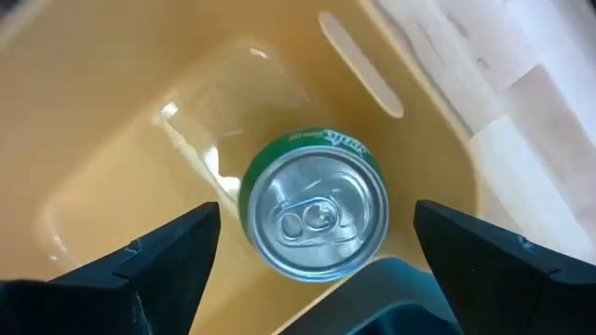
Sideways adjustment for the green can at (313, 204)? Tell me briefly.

Something like 0.004 metres left.

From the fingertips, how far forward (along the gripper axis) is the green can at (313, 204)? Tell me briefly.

Still 0.006 metres.

